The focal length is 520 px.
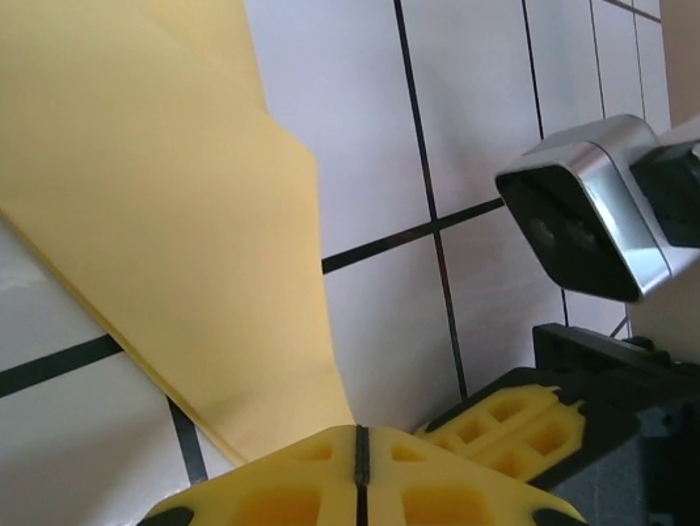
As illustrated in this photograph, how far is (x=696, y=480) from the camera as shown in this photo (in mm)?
117

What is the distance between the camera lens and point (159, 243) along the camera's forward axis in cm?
10.1

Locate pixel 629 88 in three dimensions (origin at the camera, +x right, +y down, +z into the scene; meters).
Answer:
(0.194, -0.121, 0.353)

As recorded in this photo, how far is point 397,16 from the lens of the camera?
0.524 ft

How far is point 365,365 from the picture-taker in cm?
14.3

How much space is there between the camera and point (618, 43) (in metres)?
0.34

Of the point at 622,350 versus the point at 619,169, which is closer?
the point at 619,169

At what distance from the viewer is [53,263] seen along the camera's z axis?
0.09 metres

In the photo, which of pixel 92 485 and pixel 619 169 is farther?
pixel 619 169

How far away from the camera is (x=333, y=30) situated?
13.9cm

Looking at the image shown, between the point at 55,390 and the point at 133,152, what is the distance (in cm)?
4.4

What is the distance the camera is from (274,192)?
0.400 ft

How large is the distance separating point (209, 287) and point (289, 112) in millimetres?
48

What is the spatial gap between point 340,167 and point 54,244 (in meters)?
0.07

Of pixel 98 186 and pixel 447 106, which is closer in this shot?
pixel 98 186

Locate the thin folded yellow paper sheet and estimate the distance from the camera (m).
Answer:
[135,207], 0.097 m

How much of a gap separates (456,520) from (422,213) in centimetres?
10.7

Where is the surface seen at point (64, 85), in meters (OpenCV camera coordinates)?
(-0.049, -0.030, 0.089)
